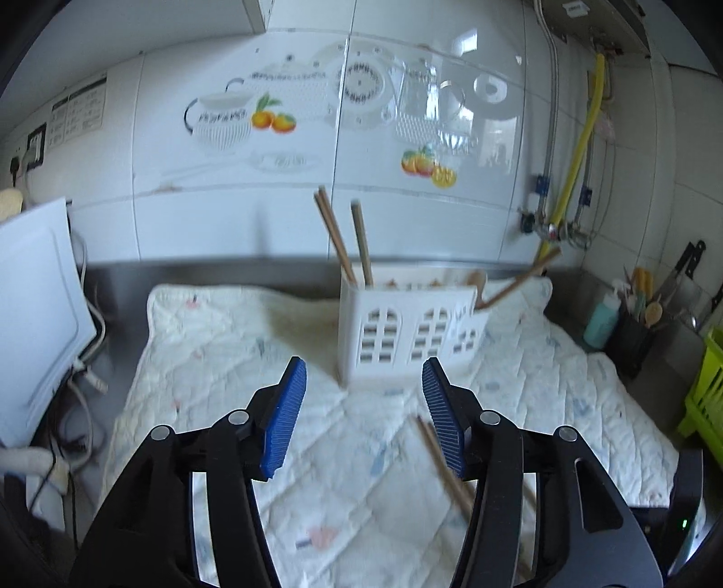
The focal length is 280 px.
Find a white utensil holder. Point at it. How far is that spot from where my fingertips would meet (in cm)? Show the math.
Where the fingertips would meet: pixel (363, 365), depth ≈ 13.1 cm
White utensil holder: pixel (390, 327), depth ≈ 29.8 cm
Ahead = object depth - fingertip depth = 29.8 - 13.1 = 16.7 cm
Right of the fingertips ≈ 2.8 cm
Down from the fingertips ≈ 0.3 cm
Distance = sqrt(ahead^2 + right^2 + down^2) = sqrt(16.7^2 + 2.8^2 + 0.3^2) = 16.9 cm
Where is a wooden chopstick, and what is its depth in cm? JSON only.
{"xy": [553, 253], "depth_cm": 27.1}
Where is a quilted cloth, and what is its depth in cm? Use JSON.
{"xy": [357, 507], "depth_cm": 19.4}
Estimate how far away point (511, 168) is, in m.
0.426
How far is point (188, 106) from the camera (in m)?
0.274
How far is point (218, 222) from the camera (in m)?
0.368
